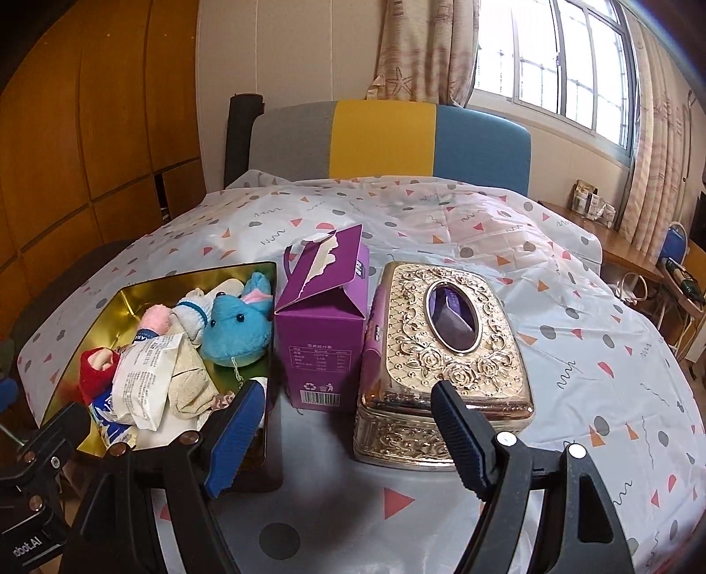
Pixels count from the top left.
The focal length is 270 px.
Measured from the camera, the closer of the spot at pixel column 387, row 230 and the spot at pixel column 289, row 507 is the spot at pixel column 289, row 507.
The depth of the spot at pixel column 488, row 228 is 52.0 cm.
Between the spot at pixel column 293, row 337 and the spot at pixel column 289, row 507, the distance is 13.4 cm.
